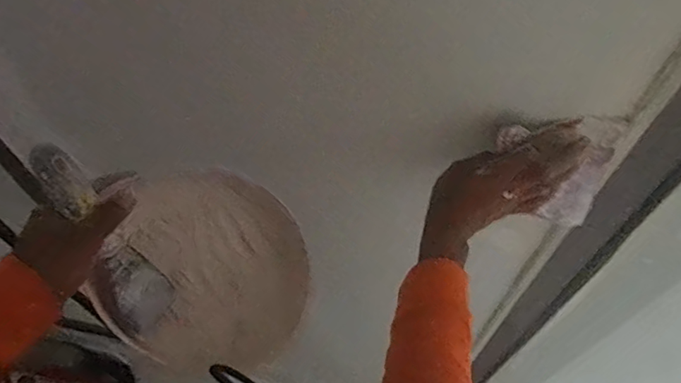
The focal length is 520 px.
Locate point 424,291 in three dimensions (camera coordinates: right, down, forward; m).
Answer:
(0.082, 0.099, 0.505)

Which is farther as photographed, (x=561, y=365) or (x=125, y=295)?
(x=561, y=365)

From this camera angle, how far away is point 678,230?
0.617 metres

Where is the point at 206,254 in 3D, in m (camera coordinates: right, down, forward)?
(-0.138, 0.065, 0.538)

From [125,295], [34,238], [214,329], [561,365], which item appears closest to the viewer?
[34,238]

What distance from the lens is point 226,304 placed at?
0.541 meters

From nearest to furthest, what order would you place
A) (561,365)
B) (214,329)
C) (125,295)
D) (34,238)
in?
(34,238), (125,295), (214,329), (561,365)

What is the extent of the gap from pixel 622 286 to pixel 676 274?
75 mm

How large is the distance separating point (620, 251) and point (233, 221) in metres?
0.500

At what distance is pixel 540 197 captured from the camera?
541 millimetres

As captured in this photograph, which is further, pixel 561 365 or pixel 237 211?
pixel 561 365

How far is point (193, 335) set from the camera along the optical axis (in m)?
0.525

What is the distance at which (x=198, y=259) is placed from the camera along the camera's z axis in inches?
21.11

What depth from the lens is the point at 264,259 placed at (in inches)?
21.70

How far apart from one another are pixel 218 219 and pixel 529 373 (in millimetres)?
896

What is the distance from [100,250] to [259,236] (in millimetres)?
156

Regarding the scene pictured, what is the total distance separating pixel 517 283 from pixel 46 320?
65.1 centimetres

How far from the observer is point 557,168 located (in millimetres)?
515

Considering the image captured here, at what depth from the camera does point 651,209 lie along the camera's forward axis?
59.2cm

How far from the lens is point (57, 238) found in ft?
1.421

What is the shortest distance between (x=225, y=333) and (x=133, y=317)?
93mm

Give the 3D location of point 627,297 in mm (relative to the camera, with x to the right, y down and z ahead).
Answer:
(432, 160, 771)
